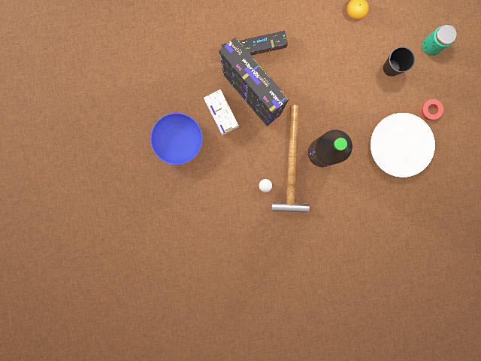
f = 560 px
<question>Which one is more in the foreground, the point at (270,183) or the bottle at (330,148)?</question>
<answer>bottle at (330,148)</answer>
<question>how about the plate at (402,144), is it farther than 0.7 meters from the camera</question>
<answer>yes</answer>
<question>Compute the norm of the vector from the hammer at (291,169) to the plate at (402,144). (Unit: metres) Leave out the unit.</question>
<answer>0.34</answer>
